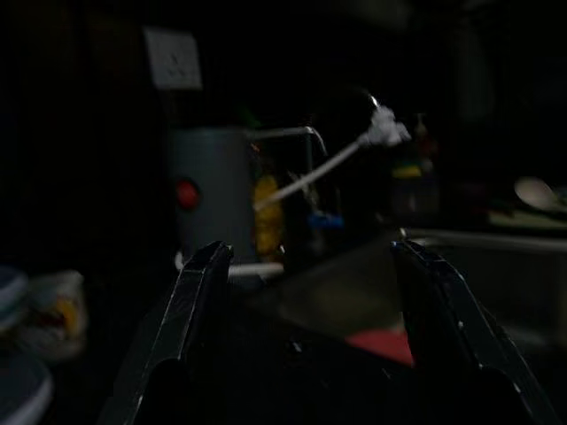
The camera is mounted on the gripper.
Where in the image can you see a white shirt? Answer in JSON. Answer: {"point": null}
How distant is the point at (x=260, y=300) from the grey canister located at (x=205, y=195)? (in inches) Answer in JSON. Answer: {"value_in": 7.2}
What's the depth to the point at (x=171, y=183)? (in inches) Answer in JSON. Answer: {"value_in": 19.4}
